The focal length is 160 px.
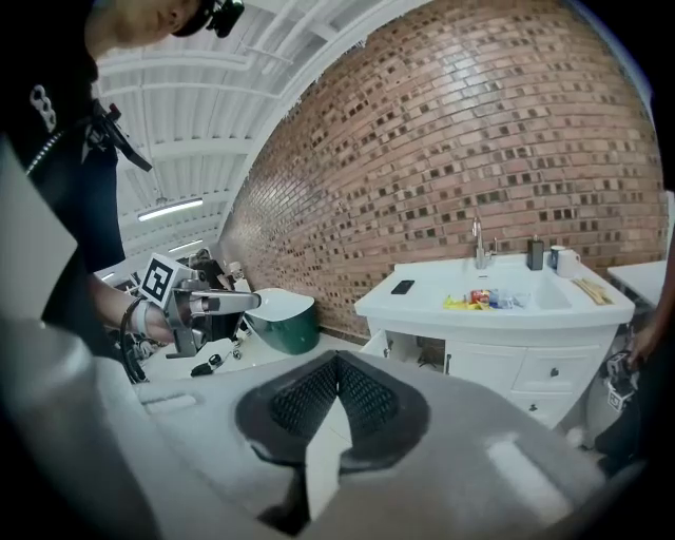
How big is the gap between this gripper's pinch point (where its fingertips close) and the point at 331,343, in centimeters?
181.3

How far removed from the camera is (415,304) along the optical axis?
626 millimetres

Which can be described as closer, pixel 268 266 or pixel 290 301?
pixel 290 301

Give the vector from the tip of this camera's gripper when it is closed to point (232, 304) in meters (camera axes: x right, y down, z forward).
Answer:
(-0.152, -0.006, 0.102)

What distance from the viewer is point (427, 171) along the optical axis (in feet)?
2.334

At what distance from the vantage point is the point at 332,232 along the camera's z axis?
1325 mm

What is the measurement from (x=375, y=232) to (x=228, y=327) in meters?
1.008

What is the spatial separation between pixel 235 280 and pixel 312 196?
3.139 m

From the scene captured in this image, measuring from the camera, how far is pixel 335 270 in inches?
57.51

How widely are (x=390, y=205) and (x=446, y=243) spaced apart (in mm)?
403

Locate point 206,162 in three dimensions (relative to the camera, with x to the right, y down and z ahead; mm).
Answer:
(-2196, -1801, 1852)

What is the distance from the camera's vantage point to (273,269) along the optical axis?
93.23 inches

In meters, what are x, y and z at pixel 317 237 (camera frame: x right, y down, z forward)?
(-0.205, -0.324, 1.467)

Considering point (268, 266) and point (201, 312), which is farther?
point (268, 266)

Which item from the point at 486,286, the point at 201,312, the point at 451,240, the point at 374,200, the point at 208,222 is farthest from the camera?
the point at 208,222

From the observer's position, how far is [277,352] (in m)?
1.794

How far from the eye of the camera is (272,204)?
1.803 m

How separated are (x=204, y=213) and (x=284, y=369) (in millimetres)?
5518

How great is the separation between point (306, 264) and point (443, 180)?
1445 mm

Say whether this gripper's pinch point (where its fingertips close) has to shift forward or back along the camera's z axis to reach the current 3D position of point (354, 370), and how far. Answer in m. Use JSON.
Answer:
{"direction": "back", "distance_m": 0.022}

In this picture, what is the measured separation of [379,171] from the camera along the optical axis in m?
0.885

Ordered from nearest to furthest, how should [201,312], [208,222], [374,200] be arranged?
1. [201,312]
2. [374,200]
3. [208,222]

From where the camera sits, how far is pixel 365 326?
1.461m

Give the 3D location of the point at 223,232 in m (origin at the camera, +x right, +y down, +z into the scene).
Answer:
(-3.652, -1.247, 4.269)

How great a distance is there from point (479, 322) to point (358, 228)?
3.121ft

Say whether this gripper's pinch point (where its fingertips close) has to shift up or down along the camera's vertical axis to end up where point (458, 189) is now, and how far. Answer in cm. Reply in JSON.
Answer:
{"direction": "up", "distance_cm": 47.7}

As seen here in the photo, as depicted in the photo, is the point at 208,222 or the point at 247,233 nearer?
the point at 247,233
